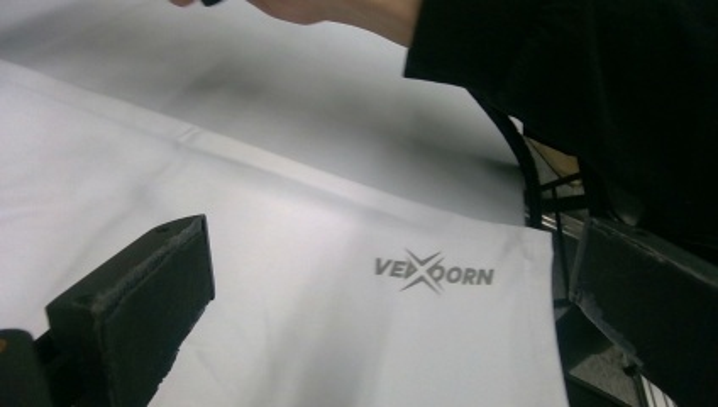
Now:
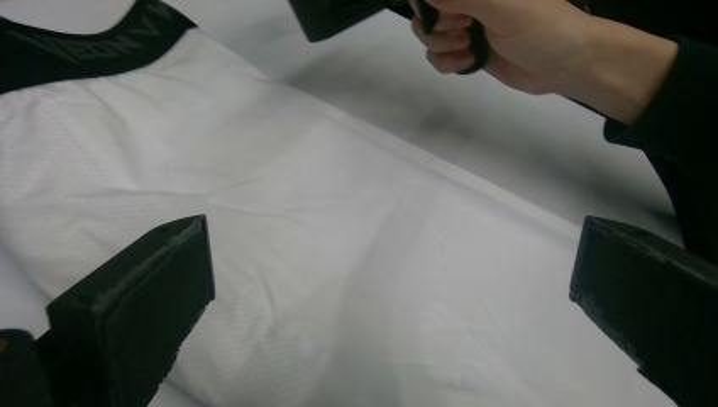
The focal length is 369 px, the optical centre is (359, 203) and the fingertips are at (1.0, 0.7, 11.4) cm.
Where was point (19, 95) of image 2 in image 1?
out of view
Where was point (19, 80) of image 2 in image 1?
out of view
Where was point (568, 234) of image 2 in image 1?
[377, 207]
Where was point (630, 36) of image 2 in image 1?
out of view
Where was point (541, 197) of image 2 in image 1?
[347, 164]
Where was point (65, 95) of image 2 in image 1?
out of view
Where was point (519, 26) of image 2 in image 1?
out of view
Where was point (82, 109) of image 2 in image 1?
out of view
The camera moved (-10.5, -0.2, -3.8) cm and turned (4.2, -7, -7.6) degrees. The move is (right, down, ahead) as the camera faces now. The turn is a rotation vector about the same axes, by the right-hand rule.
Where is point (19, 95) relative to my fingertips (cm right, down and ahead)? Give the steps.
Same point in image 1: out of view, so can't triangulate
Estimated depth ~ 15.1 cm
Right of the camera = (x - centre x) * depth / focal length = (19 - 359) * 15.1 / 369 = -13.9 cm
Down from the camera = (y - centre y) * depth / focal length = (95 - 203) * 15.1 / 369 = -4.4 cm
Offset = (right, down, depth) - fingertips = (-13.9, -4.4, 15.1) - (1.0, 0.7, 11.4) = (-14.9, -5.1, 3.7) cm
Would closing now pinch that exact spot? no
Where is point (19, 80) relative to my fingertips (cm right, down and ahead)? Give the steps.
Same point in image 1: out of view, so can't triangulate
Estimated depth ~ 15.3 cm
Right of the camera = (x - centre x) * depth / focal length = (19 - 359) * 15.3 / 369 = -14.1 cm
Down from the camera = (y - centre y) * depth / focal length = (80 - 203) * 15.3 / 369 = -5.1 cm
Offset = (right, down, depth) - fingertips = (-14.1, -5.1, 15.3) - (1.0, 0.7, 11.4) = (-15.1, -5.8, 3.9) cm
Would closing now pinch that exact spot? no
